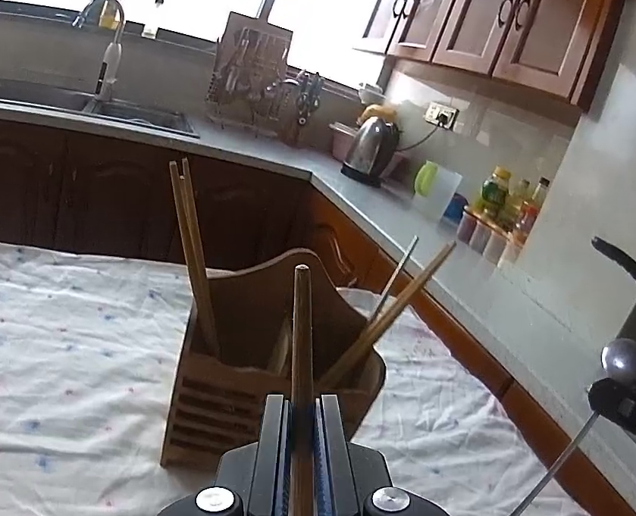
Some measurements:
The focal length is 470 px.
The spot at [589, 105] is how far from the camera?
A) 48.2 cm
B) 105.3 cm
B)
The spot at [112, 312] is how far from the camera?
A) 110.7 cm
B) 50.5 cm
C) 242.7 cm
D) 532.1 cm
B)
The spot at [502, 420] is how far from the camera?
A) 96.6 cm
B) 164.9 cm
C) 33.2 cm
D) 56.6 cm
D)
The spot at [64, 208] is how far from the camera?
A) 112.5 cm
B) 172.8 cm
A)
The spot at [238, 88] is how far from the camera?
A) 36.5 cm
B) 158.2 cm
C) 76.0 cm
B)
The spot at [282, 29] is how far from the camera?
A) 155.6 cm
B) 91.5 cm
A)
